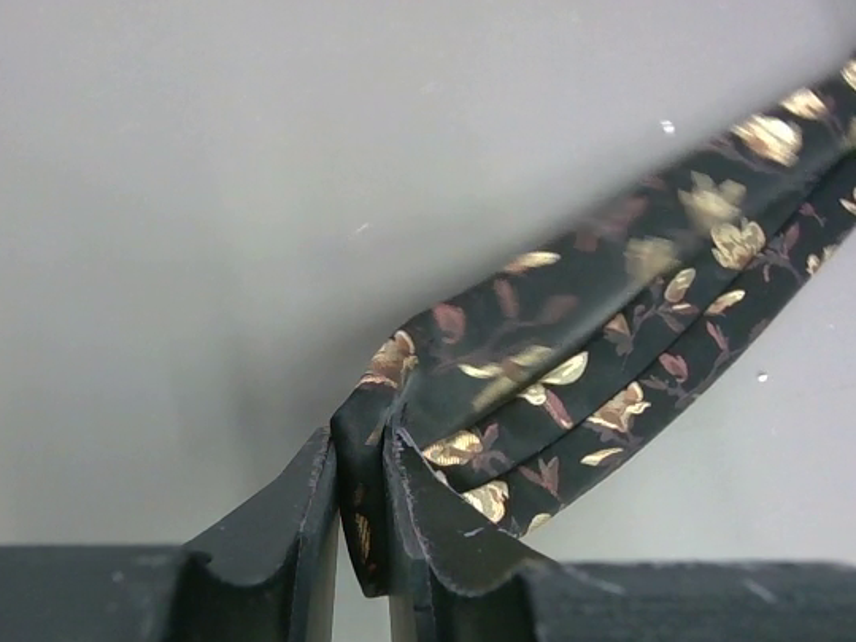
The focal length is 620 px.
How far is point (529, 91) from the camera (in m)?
0.23
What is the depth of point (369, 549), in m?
0.13
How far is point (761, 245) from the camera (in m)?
0.23
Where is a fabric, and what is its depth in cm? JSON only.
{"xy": [529, 385], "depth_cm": 19.0}
